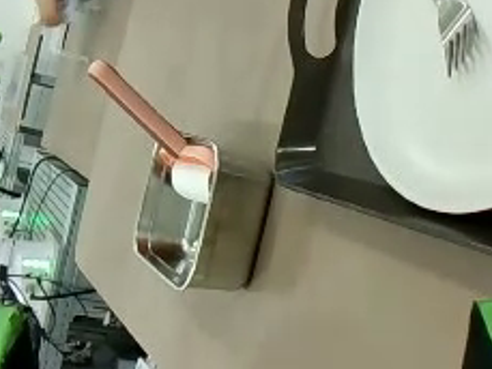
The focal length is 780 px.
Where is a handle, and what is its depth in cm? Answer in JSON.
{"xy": [127, 99], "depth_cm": 66.2}
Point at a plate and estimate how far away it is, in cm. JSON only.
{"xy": [467, 142], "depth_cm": 41.5}
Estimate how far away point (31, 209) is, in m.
2.719
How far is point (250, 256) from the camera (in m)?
0.630
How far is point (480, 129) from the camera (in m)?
0.410
